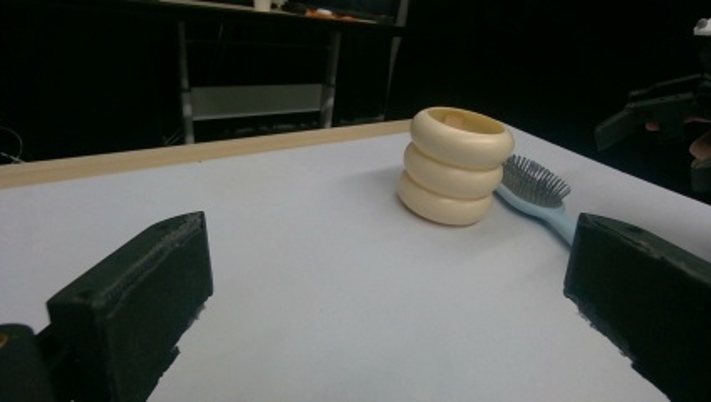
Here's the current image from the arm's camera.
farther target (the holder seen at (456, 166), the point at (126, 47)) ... point at (126, 47)
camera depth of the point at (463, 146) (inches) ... 12.8
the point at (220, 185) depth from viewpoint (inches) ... 14.7
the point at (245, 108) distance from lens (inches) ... 67.7
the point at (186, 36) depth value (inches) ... 57.5
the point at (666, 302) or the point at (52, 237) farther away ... point at (52, 237)
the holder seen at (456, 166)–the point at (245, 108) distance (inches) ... 61.6
